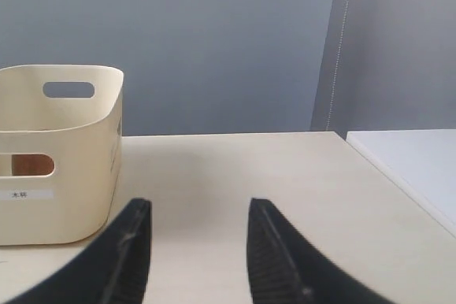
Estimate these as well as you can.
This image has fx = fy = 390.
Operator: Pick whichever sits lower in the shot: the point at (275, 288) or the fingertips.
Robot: The point at (275, 288).
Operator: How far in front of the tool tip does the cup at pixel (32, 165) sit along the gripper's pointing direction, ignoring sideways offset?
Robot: Approx. 34.7 centimeters.
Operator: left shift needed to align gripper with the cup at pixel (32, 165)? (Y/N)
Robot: Y
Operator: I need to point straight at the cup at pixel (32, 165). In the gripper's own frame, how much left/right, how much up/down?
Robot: Left: 21.2 centimeters, down: 15.3 centimeters.
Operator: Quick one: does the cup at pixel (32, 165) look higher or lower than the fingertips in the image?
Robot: Higher.
